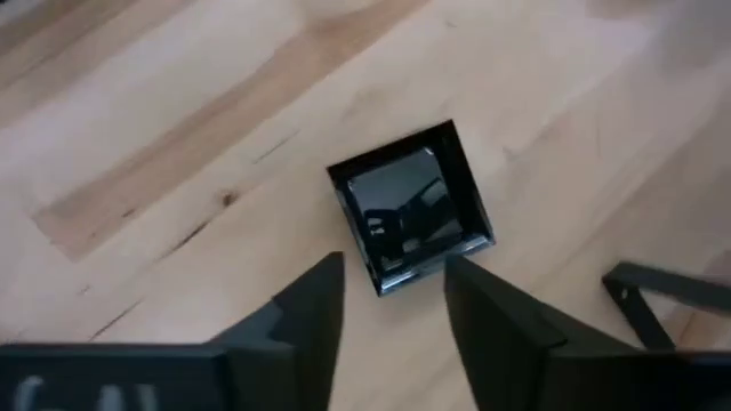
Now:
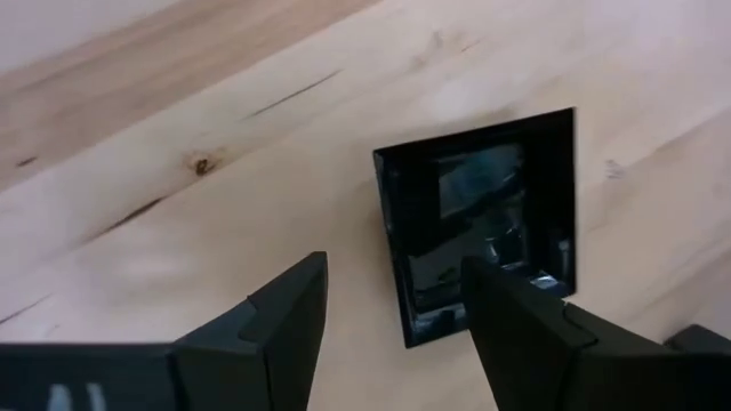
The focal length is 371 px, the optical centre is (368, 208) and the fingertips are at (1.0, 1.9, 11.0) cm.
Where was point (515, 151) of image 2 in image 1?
[428, 154]
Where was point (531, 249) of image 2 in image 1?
[460, 220]
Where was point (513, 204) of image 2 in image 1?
[438, 191]
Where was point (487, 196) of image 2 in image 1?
[417, 188]
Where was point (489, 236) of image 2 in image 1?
[428, 216]
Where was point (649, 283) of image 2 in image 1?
[571, 232]
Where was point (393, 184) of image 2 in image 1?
[349, 190]
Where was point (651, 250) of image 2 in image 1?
[562, 207]
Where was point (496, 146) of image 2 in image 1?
[410, 153]
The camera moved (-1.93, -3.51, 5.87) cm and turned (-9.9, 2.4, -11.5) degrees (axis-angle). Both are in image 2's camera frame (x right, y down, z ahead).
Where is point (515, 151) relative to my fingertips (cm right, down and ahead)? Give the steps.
Match in image 1: (428, 154)
Lens distortion: small
With the camera's turn undone = (428, 154) rotated by (9.9, -2.4, 11.5) degrees = (431, 99)
Disparity in x = 431 - 515 = -84 px
Pixels from centre = 431 - 368 = 63 px
Depth = (focal length × move right - pixels from centre × move ahead) / disparity = (371 × (-1.93) - 63 × 5.87) / (-84) = (-716.03 - 369.81) / (-84) = -1085.84 / (-84) = 12.9 cm
Right of the camera = (x - centre x) × depth / focal length = (515 - 368) × 12.9 / 371 = 5.1 cm
Down from the camera = (y - centre y) × depth / focal length = (151 - 208) × 12.9 / 371 = -2.0 cm
Offset = (right, down, depth) - fingertips = (5.1, -2.0, 12.9) - (1.0, 1.9, 11.0) = (4.1, -3.9, 1.9) cm
If I closed now, would that point be between the fingertips? no
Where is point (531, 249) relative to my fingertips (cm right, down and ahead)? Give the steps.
Match in image 1: (460, 220)
Lens distortion: small
With the camera's turn undone = (460, 220) rotated by (9.9, -2.4, 11.5) degrees = (446, 173)
Disparity in x = 446 - 531 = -85 px
Pixels from centre = 446 - 368 = 78 px
Depth = (focal length × move right - pixels from centre × move ahead) / disparity = (371 × (-1.93) - 78 × 5.87) / (-85) = (-716.03 - 457.86) / (-85) = -1173.89 / (-85) = 13.8 cm
Right of the camera = (x - centre x) × depth / focal length = (531 - 368) × 13.8 / 371 = 6.1 cm
Down from the camera = (y - centre y) × depth / focal length = (249 - 208) × 13.8 / 371 = 1.5 cm
Offset = (right, down, depth) - fingertips = (6.1, 1.5, 13.8) - (1.0, 1.9, 11.0) = (5.1, -0.4, 2.8) cm
If I closed now, would that point be between the fingertips? no
